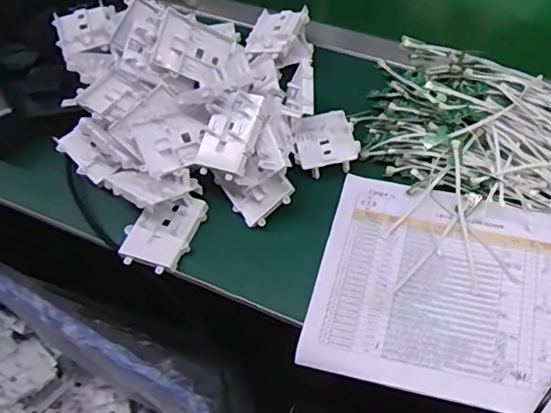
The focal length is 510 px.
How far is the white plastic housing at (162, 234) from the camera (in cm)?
53.1
